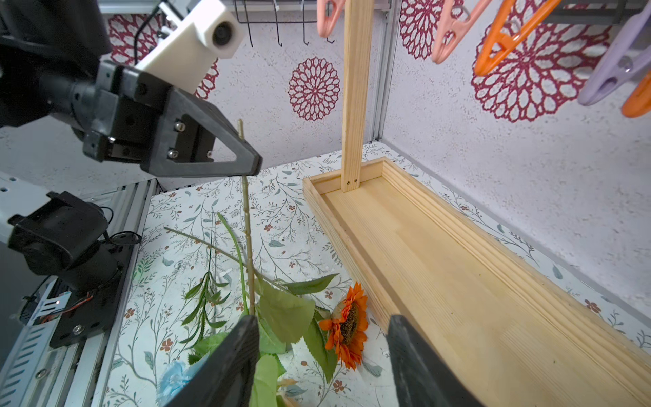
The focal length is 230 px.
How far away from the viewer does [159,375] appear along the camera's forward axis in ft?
0.970

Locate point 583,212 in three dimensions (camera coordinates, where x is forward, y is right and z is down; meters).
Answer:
(0.408, 0.468, 0.022)

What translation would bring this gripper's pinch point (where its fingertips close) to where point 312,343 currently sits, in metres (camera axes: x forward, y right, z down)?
(0.199, -0.014, 0.123)

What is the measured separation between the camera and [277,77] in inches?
25.20

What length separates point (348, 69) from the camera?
413mm

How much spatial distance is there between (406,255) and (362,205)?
5.98 inches

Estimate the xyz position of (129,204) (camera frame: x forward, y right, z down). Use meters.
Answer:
(0.563, -0.480, 0.011)

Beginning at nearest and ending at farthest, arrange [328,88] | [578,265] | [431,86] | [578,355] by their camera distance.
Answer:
1. [578,355]
2. [578,265]
3. [431,86]
4. [328,88]

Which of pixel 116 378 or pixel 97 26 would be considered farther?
pixel 116 378

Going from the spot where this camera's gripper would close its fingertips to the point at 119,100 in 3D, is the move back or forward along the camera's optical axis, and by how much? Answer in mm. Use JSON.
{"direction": "forward", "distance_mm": 55}

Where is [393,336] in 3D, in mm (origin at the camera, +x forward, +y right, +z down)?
(89, 28, 50)

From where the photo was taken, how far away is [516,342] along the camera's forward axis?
31.7cm

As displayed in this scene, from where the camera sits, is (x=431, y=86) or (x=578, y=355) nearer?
(x=578, y=355)

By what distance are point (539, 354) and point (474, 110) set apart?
455mm

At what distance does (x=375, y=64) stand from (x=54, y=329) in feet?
2.923

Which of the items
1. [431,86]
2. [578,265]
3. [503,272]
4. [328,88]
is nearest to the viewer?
[503,272]

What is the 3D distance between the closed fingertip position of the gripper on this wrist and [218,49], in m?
0.210

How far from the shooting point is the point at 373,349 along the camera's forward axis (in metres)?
0.315

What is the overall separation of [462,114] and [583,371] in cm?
48.1

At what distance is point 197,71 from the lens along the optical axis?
0.198 meters

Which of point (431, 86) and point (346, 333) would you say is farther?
point (431, 86)

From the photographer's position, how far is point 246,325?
0.278 feet

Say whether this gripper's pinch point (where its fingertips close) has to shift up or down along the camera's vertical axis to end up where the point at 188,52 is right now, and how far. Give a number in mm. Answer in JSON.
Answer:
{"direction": "up", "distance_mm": 161}

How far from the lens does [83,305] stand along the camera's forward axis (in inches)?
14.08

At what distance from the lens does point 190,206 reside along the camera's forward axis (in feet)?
1.815

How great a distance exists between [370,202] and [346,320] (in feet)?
1.008

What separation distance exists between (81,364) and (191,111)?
0.376 metres
